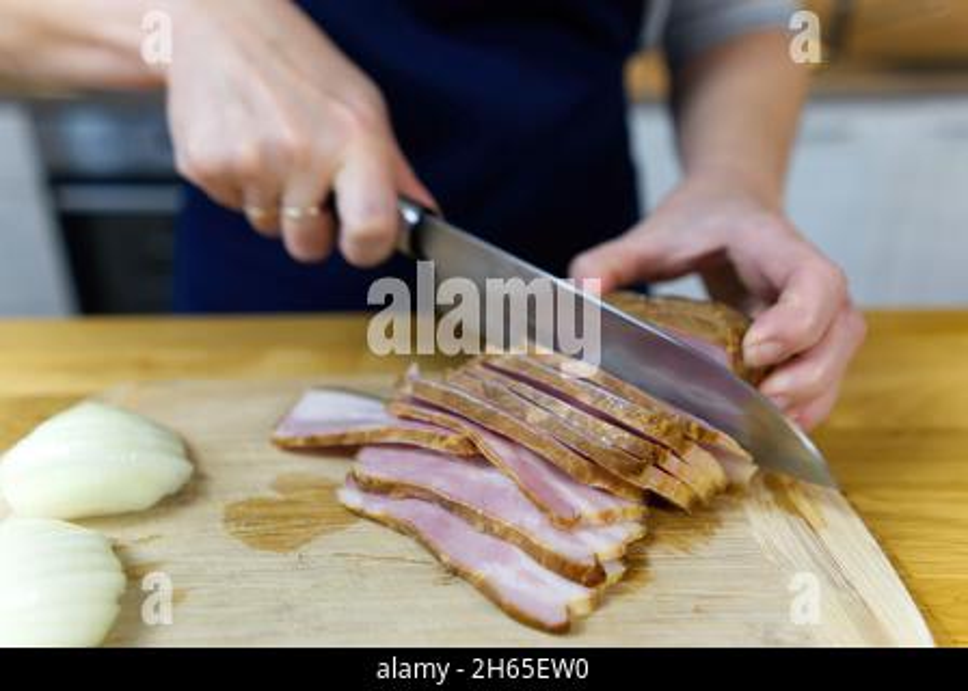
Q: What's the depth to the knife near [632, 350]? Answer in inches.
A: approx. 23.3 inches
